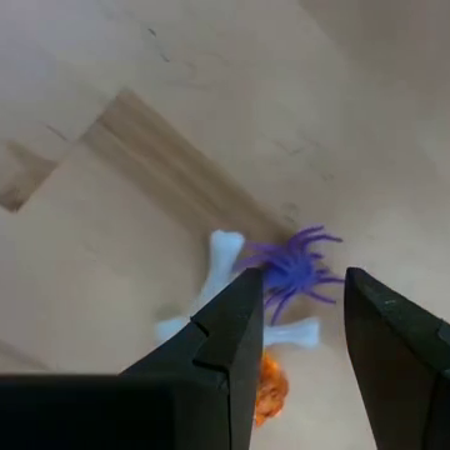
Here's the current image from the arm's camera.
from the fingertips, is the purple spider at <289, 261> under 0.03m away yes
